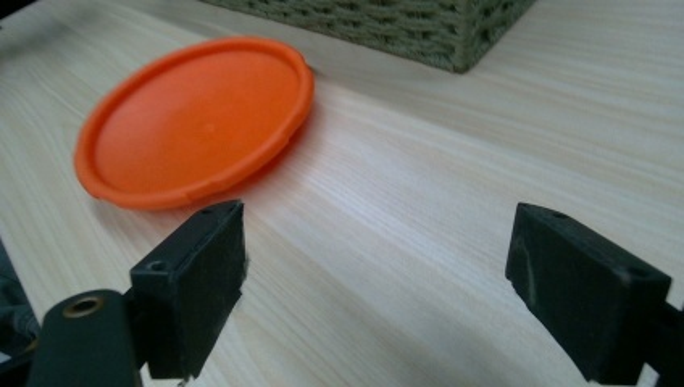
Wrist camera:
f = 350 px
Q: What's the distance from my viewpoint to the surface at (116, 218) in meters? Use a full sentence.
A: In this image, the depth of the surface at (116, 218) is roughly 0.202 metres.
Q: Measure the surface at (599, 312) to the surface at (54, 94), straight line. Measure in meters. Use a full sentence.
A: The actual distance between the surface at (599, 312) and the surface at (54, 94) is close to 0.411 metres.
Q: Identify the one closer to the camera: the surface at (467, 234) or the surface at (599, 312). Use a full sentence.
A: Checking the surface at (467, 234) against the surface at (599, 312), the one with less depth is the surface at (599, 312).
